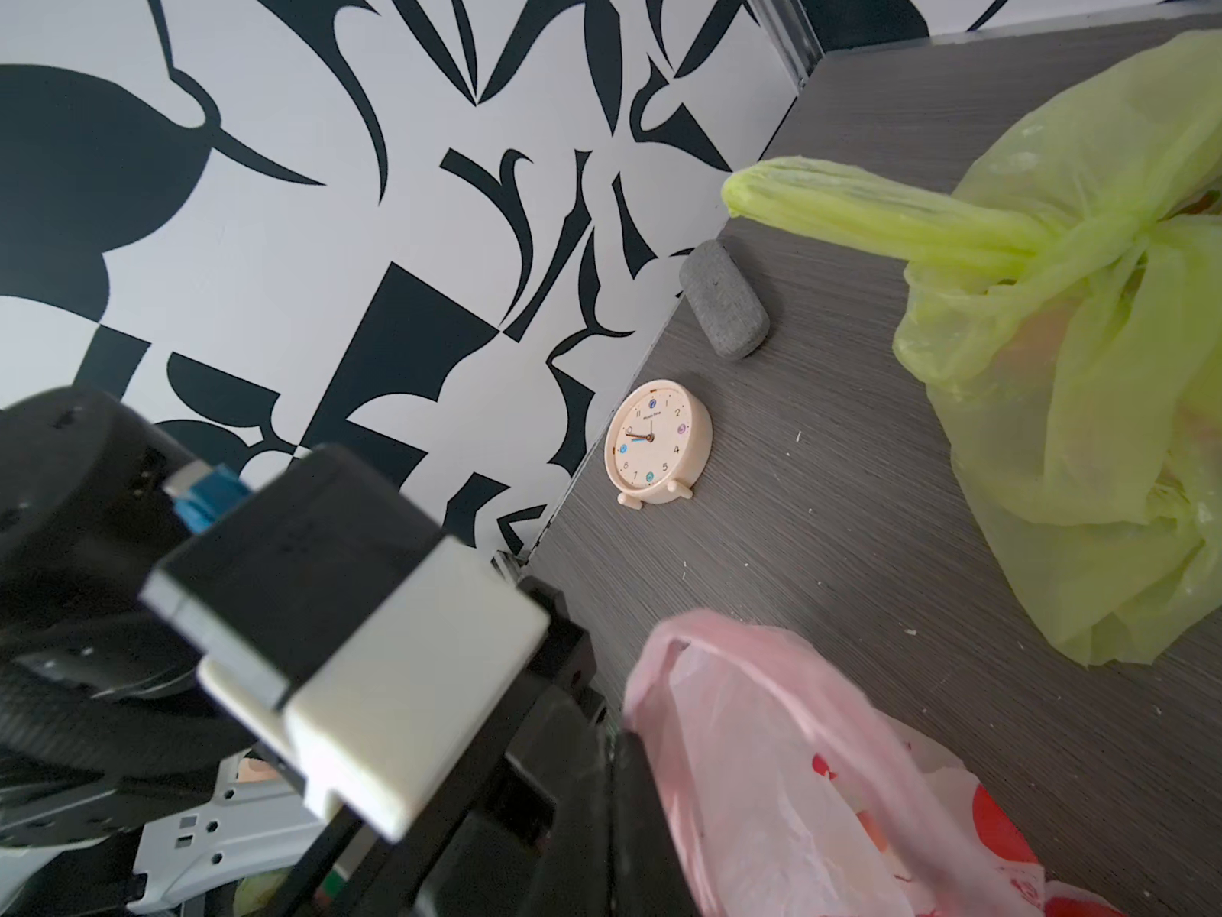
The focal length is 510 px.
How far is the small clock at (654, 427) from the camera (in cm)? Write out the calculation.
Physical size ~ 13.1 cm
Edge pixels: (645, 384), (669, 500)
Apparent size = sqrt((669 - 645)**2 + (500 - 384)**2) = 118 px
Depth = focal length * physical size / apparent size = 510 * 13.1 / 118 = 56.6 cm
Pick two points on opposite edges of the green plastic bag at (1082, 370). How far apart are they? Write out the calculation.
Physical size ~ 23.5 cm
Edge pixels: (1009, 130), (1167, 645)
Apparent size = sqrt((1167 - 1009)**2 + (645 - 130)**2) = 539 px
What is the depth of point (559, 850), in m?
0.065
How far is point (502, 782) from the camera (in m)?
0.124
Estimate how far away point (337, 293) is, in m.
0.505
